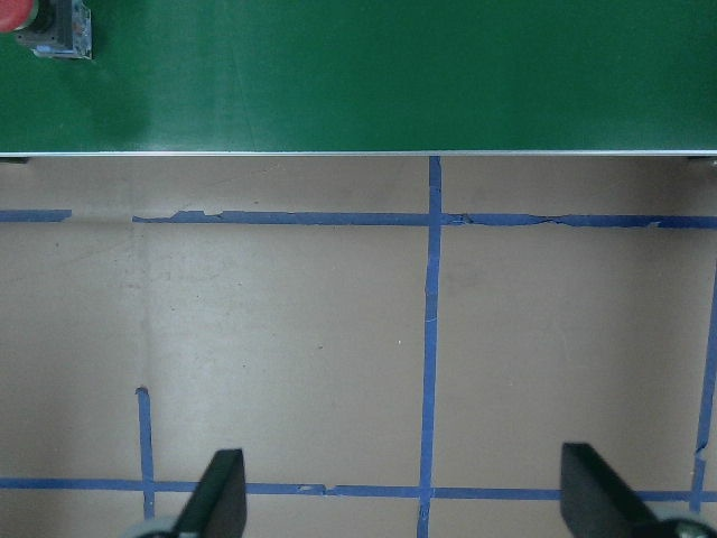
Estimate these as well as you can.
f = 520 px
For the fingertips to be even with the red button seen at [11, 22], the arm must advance 5.6 inches.
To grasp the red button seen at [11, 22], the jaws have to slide left.
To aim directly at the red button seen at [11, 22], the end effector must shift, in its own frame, up.
